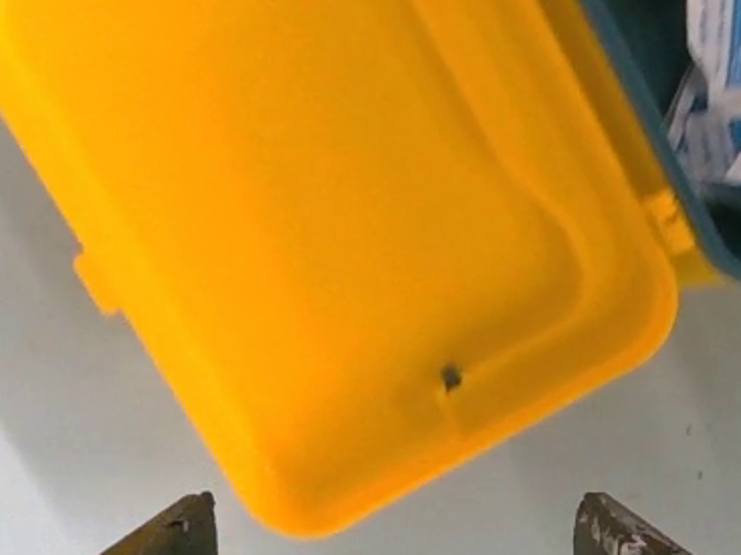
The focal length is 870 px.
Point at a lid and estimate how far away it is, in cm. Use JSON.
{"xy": [315, 105], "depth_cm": 28.6}
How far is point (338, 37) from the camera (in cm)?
28.3
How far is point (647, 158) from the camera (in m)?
0.265
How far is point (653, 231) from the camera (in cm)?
27.1
